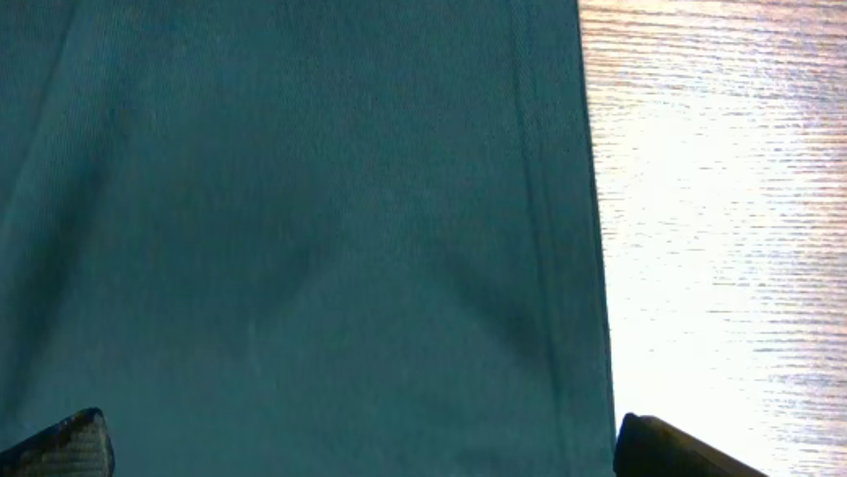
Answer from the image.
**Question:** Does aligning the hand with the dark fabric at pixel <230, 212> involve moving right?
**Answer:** No.

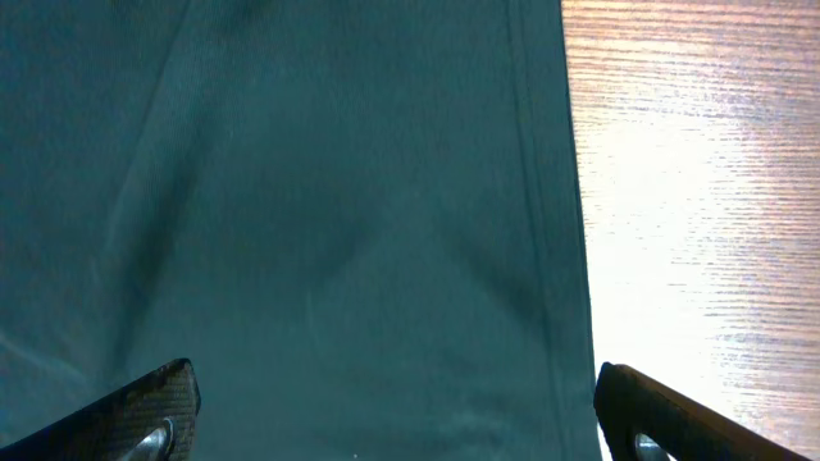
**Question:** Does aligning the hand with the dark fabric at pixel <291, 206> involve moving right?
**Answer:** No.

